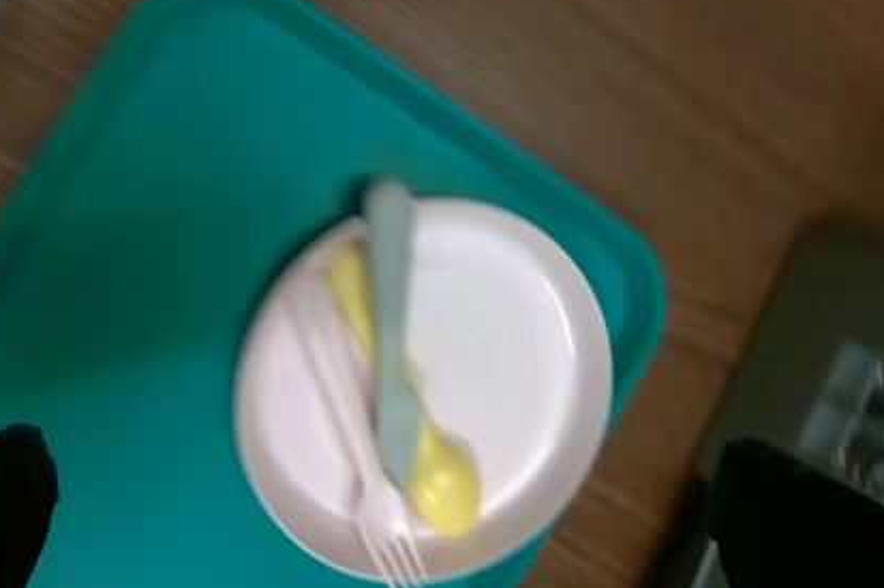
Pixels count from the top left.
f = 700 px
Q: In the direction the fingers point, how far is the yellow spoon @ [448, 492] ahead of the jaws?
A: 17.9cm more.
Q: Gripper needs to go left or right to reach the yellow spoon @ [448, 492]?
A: Confirmed: right.
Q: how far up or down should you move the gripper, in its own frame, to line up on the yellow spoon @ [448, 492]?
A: Move 20.2cm down.
